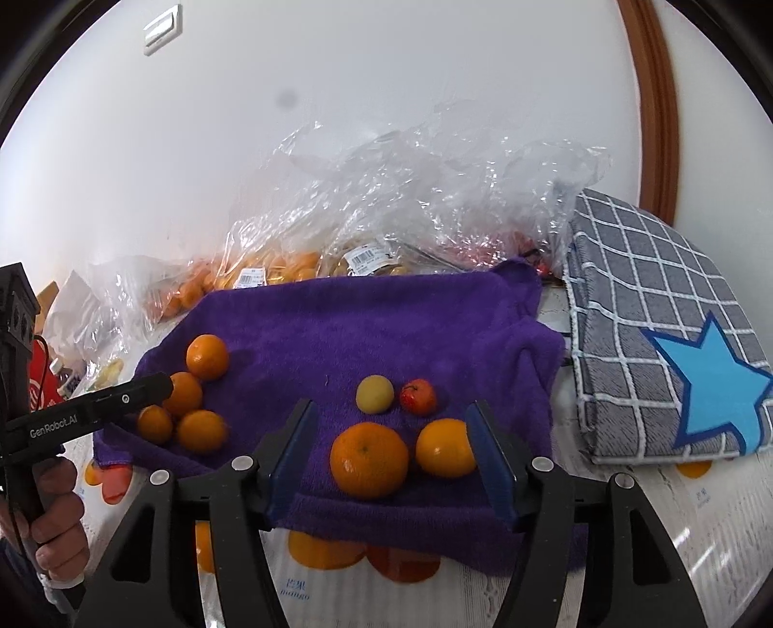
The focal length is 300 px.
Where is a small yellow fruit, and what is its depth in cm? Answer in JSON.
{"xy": [374, 392], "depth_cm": 18.3}
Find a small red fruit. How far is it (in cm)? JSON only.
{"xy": [418, 397], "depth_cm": 17.7}
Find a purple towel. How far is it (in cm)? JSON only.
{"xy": [366, 324], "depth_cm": 27.1}
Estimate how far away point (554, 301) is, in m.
0.265
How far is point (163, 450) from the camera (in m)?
0.137
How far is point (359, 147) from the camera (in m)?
0.348
